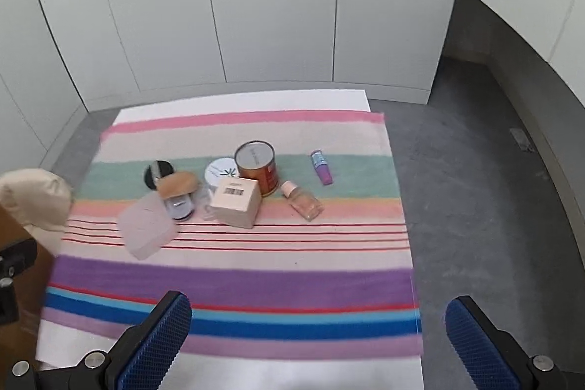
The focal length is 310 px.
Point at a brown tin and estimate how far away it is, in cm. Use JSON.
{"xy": [257, 166], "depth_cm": 39.1}
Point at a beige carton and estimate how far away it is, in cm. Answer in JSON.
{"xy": [233, 201], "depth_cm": 37.7}
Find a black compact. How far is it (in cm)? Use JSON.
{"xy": [158, 174], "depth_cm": 44.0}
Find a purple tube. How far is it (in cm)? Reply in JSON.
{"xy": [322, 166], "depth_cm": 44.9}
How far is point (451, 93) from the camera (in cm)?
135.1
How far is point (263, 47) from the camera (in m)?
1.090
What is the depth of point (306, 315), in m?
0.342
